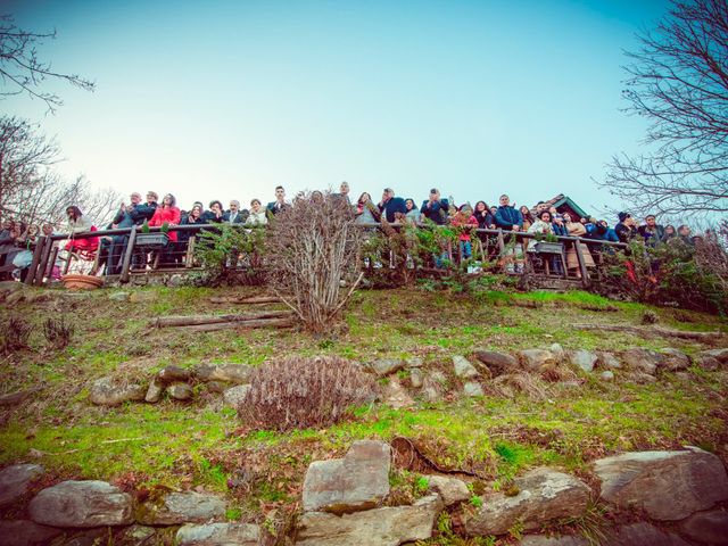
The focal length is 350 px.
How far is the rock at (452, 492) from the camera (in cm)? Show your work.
Edge pixels: (430, 490), (469, 490)
Actual span ≈ 30.5 cm
Span in the image = 469 - 430 = 39 px
Distance = focal length · actual span / span in the image = 350 · 30.5 / 39 = 273.7 cm
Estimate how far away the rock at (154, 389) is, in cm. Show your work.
Edge pixels: (158, 379), (150, 403)
Actual span ≈ 31.1 cm
Span in the image = √((158 - 150)² + (403 - 379)²) = 25 px
Distance = focal length · actual span / span in the image = 350 · 31.1 / 25 = 435.4 cm
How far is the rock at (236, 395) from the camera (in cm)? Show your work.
Edge pixels: (224, 402), (250, 385)
Actual span ≈ 38.3 cm
Span in the image = √((250 - 224)² + (402 - 385)²) = 31 px
Distance = focal length · actual span / span in the image = 350 · 38.3 / 31 = 432.4 cm
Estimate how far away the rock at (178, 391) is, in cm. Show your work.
Edge pixels: (167, 391), (193, 391)
Actual span ≈ 31.8 cm
Span in the image = 193 - 167 = 26 px
Distance = focal length · actual span / span in the image = 350 · 31.8 / 26 = 428.1 cm
